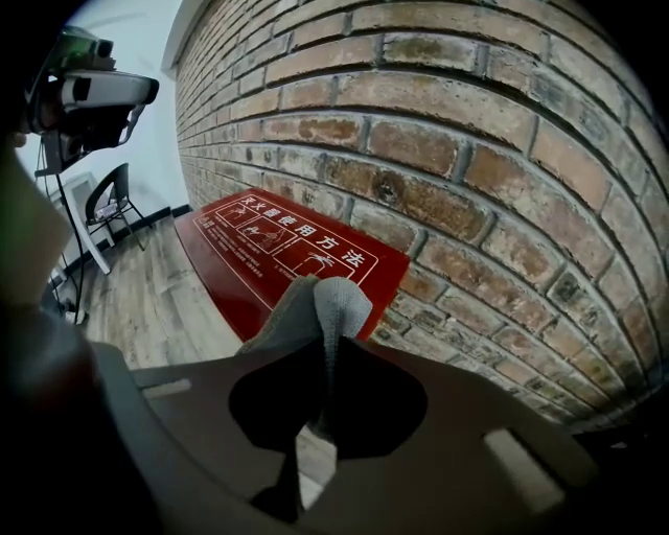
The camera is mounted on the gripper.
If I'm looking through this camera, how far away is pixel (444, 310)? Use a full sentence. The distance from the camera to pixel (444, 310) is 8.5 in.
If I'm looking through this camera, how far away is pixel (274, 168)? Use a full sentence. The distance from the camera to pixel (274, 168) is 11.6 in.
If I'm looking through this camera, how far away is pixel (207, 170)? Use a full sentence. The distance from the camera to pixel (207, 170) is 21.5 in.
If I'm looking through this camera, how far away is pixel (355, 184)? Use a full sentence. The distance from the camera to pixel (355, 184) is 8.4 in.
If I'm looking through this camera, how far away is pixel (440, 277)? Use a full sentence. The distance from the camera to pixel (440, 277) is 7.8 in.
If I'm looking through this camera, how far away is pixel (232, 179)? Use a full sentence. The distance from the camera to pixel (232, 179) is 16.8 in.
